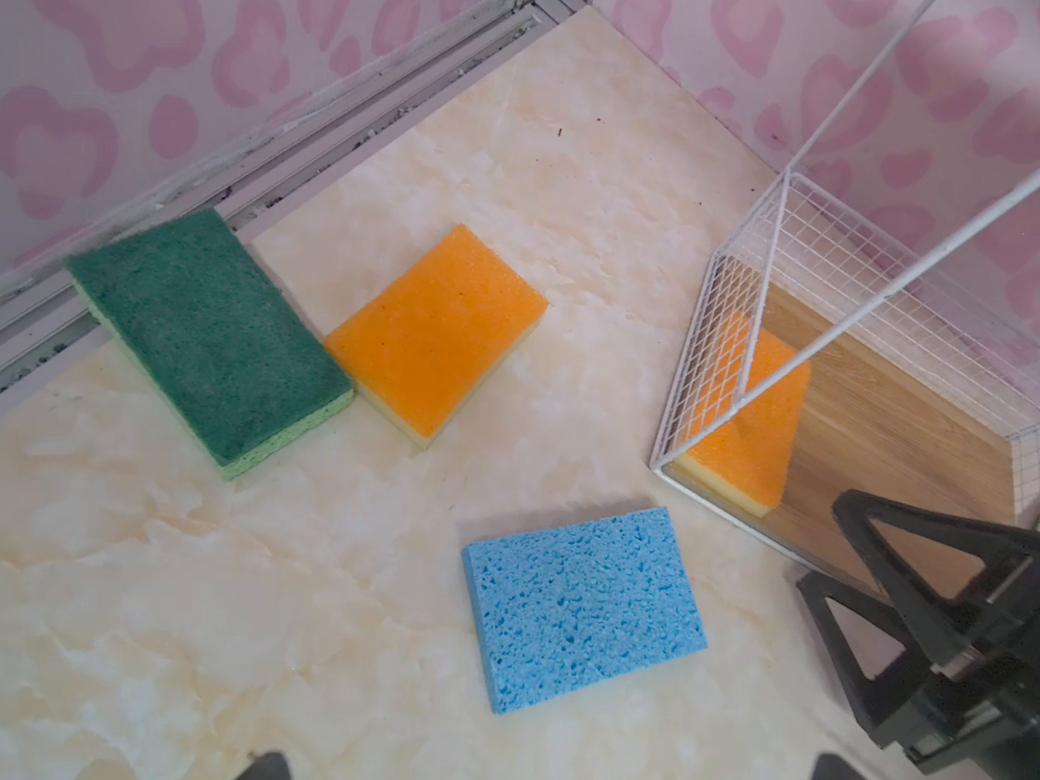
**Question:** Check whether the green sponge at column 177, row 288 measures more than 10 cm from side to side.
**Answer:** nope

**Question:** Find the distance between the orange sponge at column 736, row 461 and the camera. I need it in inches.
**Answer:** 12.8 in

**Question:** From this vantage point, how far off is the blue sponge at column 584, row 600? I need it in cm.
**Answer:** 27.9 cm

